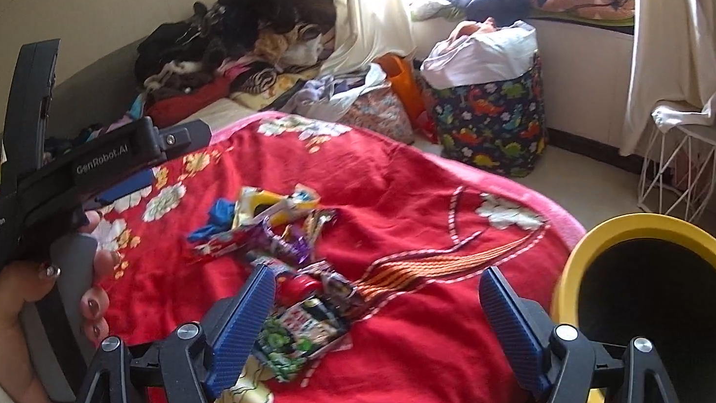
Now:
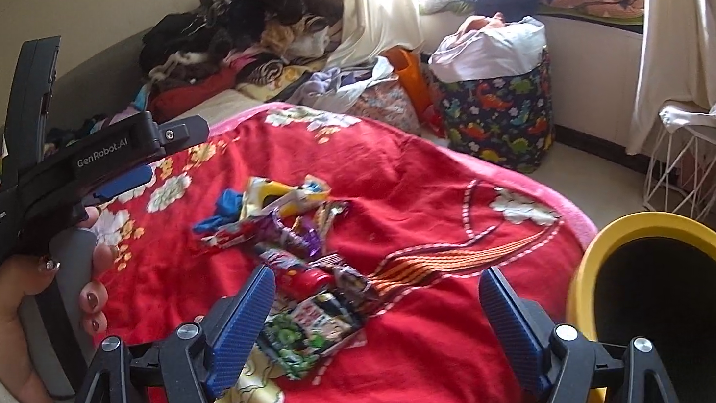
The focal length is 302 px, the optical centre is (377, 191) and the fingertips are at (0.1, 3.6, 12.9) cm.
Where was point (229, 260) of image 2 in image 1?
[221, 268]
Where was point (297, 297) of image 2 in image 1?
[286, 302]
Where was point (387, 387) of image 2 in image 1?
[373, 388]
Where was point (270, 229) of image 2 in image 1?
[261, 237]
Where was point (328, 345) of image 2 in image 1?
[315, 349]
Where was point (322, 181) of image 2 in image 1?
[312, 190]
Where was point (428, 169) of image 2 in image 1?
[415, 176]
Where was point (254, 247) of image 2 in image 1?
[245, 255]
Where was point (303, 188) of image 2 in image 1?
[293, 197]
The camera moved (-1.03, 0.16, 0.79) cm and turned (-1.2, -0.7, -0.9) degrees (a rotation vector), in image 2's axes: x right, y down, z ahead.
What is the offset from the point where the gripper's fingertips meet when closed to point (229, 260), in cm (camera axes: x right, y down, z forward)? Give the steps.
Same point in image 1: (221, 268)
Lens distortion: too large to triangulate
Depth by eye ≈ 27.4 cm
Right of the camera ≈ -15.1 cm
Down from the camera ≈ 7.0 cm
From the fingertips = (right, down, depth) − fingertips = (-15.1, 7.0, 27.4) − (0.1, 3.6, 12.9) = (-15.2, 3.4, 14.5) cm
Would closing now pinch that exact spot? no
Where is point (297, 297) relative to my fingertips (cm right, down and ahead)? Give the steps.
Same point in image 1: (286, 302)
Lens distortion: small
Without the rotation = (286, 302) rotated by (1.2, 0.7, 0.9) degrees = (289, 293)
Parallax in x = 289 − 297 = -8 px, too small to triangulate
Depth by eye ≈ 23.5 cm
Right of the camera ≈ -6.7 cm
Down from the camera ≈ 8.8 cm
From the fingertips = (right, down, depth) − fingertips = (-6.7, 8.8, 23.5) − (0.1, 3.6, 12.9) = (-6.8, 5.2, 10.6) cm
Would closing now pinch that exact spot? no
